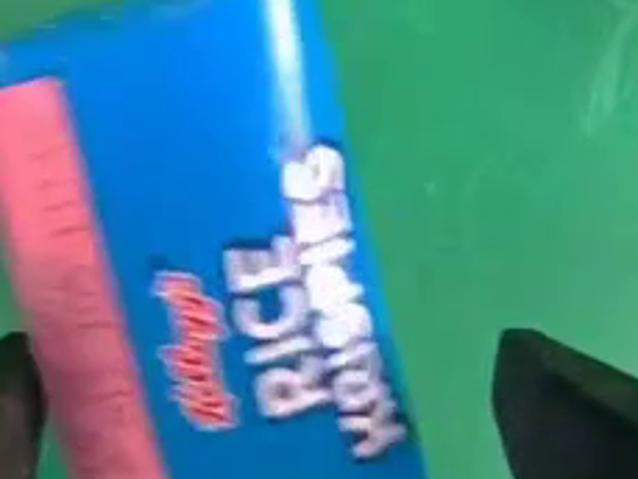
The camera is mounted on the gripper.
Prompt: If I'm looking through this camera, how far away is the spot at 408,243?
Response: 9.1 in.

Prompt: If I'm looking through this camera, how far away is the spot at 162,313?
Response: 3.6 in.

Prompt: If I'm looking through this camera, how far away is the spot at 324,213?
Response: 3.8 in.

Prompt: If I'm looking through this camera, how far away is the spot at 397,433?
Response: 4.0 in.

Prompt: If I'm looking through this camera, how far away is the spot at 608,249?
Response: 9.5 in.

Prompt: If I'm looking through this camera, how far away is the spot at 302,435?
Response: 3.8 in.

